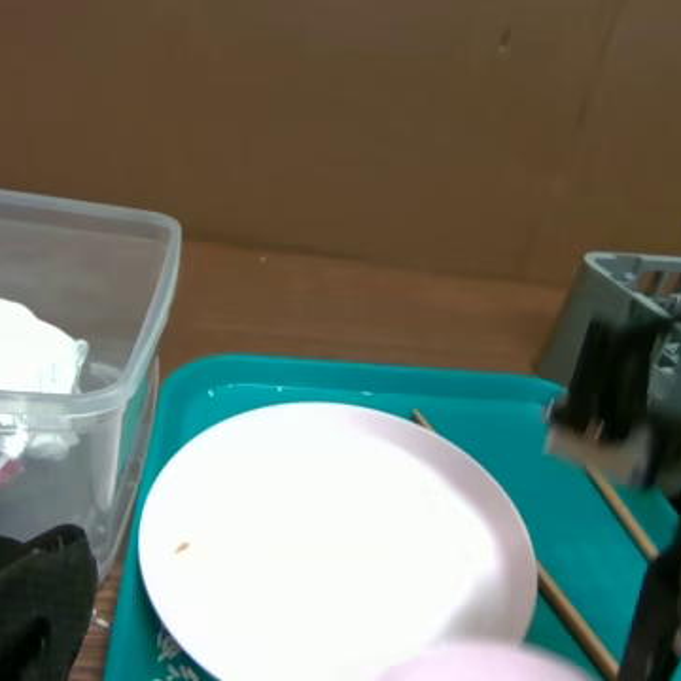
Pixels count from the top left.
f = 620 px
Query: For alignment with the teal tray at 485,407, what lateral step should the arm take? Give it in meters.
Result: 0.067 meters to the right.
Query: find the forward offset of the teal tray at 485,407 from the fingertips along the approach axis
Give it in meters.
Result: 0.306 meters.
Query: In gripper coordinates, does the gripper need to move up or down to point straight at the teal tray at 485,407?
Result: Down.
